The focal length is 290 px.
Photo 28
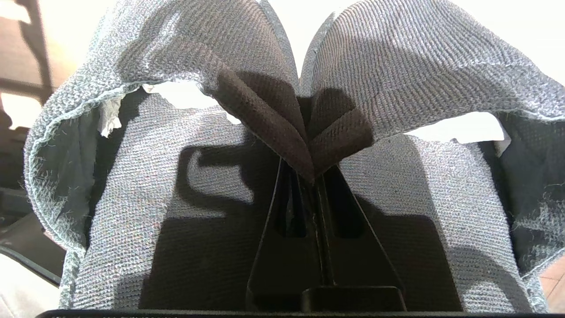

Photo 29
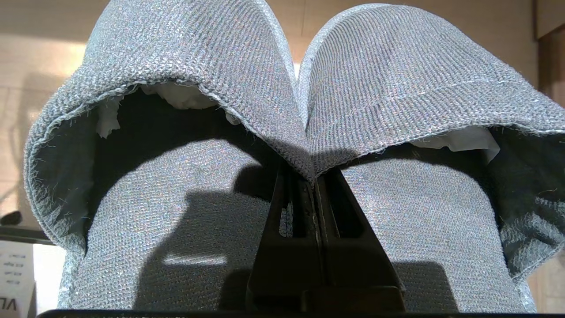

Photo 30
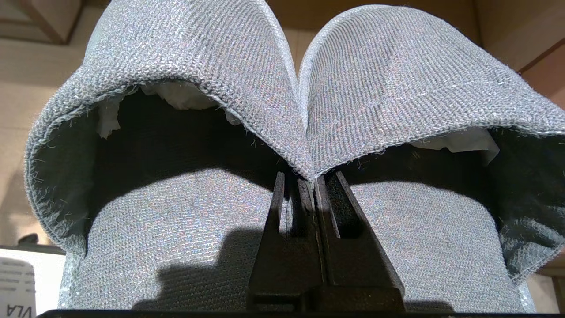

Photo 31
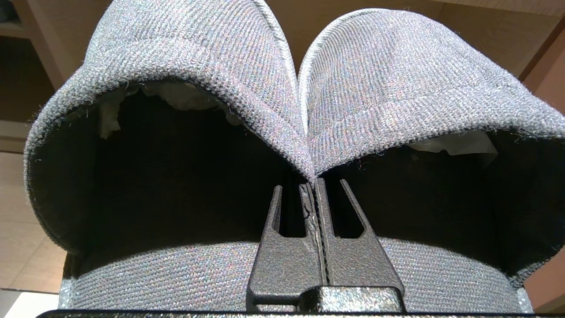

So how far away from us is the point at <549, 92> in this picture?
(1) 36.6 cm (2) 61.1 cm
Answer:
2
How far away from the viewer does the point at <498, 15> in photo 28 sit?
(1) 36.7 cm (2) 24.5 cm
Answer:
1
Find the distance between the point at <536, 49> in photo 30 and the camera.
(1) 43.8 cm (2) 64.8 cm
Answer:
2
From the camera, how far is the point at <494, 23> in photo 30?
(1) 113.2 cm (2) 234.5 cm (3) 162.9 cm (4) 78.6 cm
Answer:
4
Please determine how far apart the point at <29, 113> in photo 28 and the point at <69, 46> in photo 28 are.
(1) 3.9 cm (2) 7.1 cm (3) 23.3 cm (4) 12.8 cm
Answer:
4
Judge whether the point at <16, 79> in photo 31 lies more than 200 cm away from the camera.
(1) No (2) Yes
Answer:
1
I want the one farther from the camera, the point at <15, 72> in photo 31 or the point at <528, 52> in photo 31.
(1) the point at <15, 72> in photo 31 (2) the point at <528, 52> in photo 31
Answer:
1
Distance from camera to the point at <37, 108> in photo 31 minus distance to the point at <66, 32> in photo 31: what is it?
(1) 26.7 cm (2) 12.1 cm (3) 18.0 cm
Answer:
1
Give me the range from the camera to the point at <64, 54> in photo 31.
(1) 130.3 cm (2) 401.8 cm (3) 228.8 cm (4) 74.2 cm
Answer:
4
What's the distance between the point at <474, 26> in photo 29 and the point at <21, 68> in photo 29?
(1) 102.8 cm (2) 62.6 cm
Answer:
1
